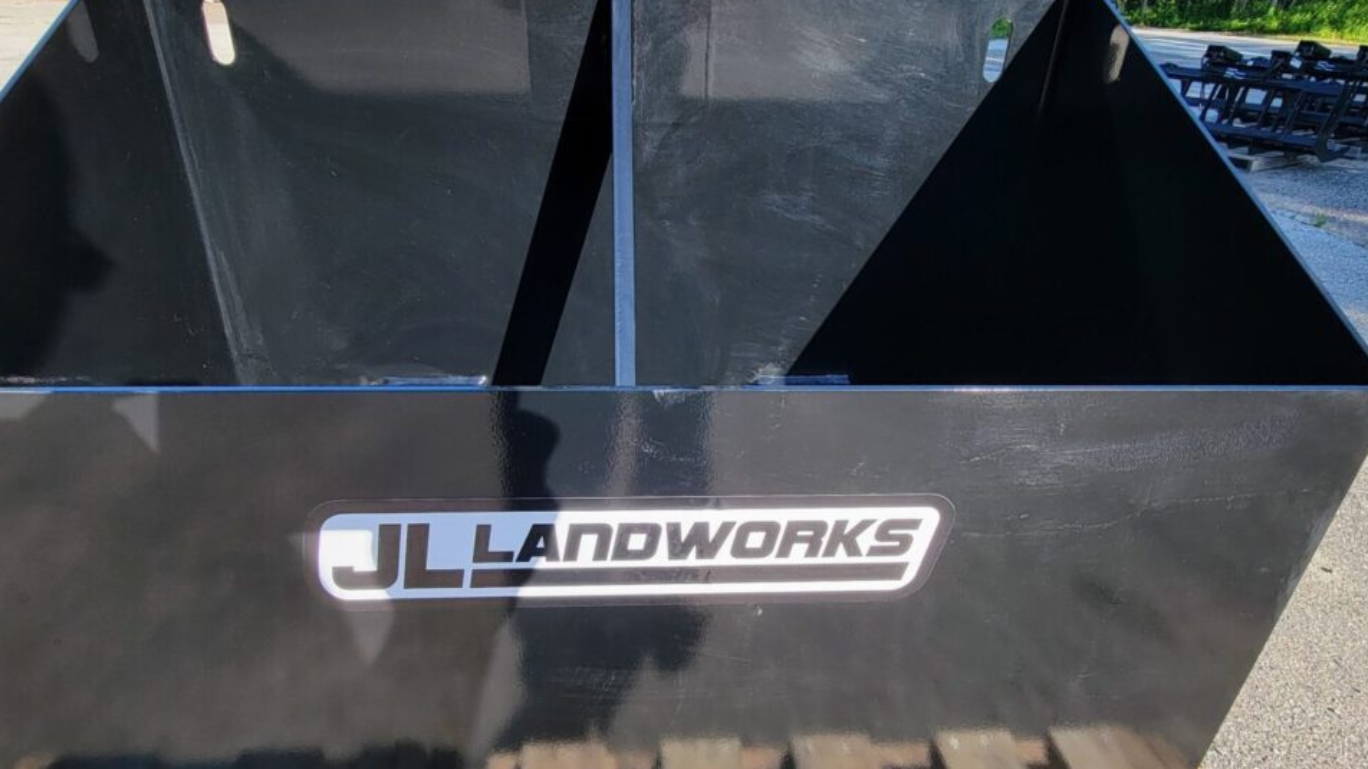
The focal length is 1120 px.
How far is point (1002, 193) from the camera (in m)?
1.21
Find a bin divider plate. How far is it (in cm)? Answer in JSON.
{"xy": [624, 167], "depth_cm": 93.9}
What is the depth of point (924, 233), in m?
1.29
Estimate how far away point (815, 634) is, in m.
0.68
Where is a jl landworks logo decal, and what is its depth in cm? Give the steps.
Position in the image: (631, 552)
Opposite edges: (315, 552), (941, 541)
Size in pixels = √((941 - 315)² + (552 - 541)²) = 626 px
Real size ≈ 35.7 cm
Depth = focal length · real size / size in pixels = 1120 · 35.7 / 626 = 63.9 cm
